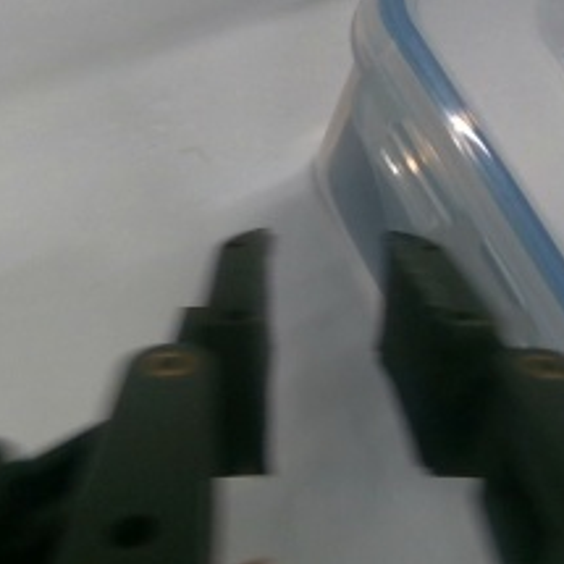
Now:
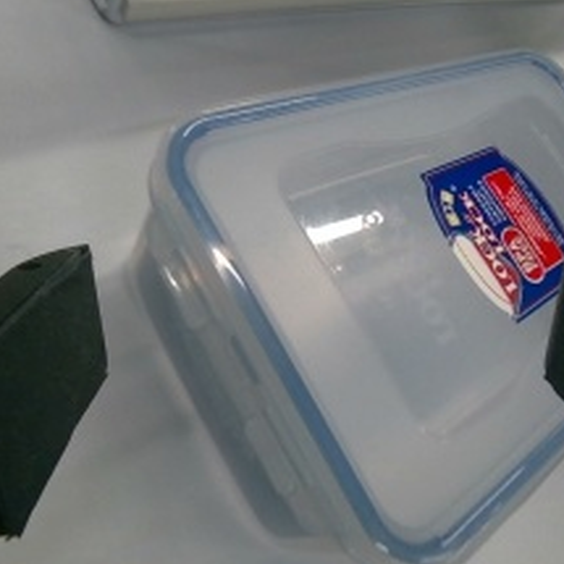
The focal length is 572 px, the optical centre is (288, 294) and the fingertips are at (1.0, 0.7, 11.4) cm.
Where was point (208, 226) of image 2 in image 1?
[443, 86]
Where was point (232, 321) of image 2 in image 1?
[480, 216]
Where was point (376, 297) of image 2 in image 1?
out of view
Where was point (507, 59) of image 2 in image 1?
out of view
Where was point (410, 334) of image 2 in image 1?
out of view
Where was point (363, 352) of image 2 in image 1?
out of view
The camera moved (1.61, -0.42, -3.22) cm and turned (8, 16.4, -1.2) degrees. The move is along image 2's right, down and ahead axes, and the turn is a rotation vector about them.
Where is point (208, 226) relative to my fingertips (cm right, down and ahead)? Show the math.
Same point in image 1: (443, 86)
Lens distortion: small
With the camera's turn undone = (443, 86) rotated by (-8, -16.4, 1.2) degrees = (276, 180)
Disparity in x = 276 - 208 = 68 px
Pixels from centre = 276 - 288 = -12 px
Depth = (focal length × move right - pixels from centre × move ahead) / disparity = (572 × 1.61 - (-12) × (-3.22)) / 68 = (920.92 - 38.64) / 68 = 882.28 / 68 = 13.0 cm
Right of the camera = (x - centre x) × depth / focal length = (208 - 288) × 13.0 / 572 = -1.8 cm
Down from the camera = (y - centre y) × depth / focal length = (226 - 294) × 13.0 / 572 = -1.5 cm
Offset = (right, down, depth) - fingertips = (-1.8, -1.5, 13.0) - (1.0, 0.7, 11.4) = (-2.8, -2.2, 1.6) cm
Between the fingers? no
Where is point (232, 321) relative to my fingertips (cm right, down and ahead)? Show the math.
Same point in image 1: (480, 216)
Lens distortion: small
With the camera's turn undone = (480, 216) rotated by (-8, -16.4, 1.2) degrees = (309, 301)
Disparity in x = 309 - 232 = 77 px
Pixels from centre = 309 - 288 = 21 px
Depth = (focal length × move right - pixels from centre × move ahead) / disparity = (572 × 1.61 - 21 × (-3.22)) / 77 = (920.92 - (-67.62)) / 77 = 988.54 / 77 = 12.8 cm
Right of the camera = (x - centre x) × depth / focal length = (232 - 288) × 12.8 / 572 = -1.3 cm
Down from the camera = (y - centre y) × depth / focal length = (321 - 294) × 12.8 / 572 = 0.6 cm
Offset = (right, down, depth) - fingertips = (-1.3, 0.6, 12.8) - (1.0, 0.7, 11.4) = (-2.3, -0.1, 1.4) cm
Between the fingers? maybe
